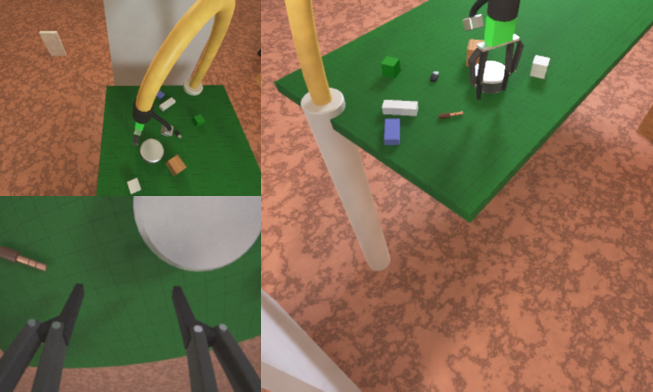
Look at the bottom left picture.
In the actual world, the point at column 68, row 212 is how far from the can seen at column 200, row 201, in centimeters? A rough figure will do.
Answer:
9
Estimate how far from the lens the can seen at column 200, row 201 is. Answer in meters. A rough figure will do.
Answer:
0.09
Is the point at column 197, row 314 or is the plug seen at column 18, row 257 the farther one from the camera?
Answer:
point at column 197, row 314
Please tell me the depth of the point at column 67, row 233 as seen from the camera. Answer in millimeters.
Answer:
135
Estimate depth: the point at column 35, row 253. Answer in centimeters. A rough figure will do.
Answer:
15
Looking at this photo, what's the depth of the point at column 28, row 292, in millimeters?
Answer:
175
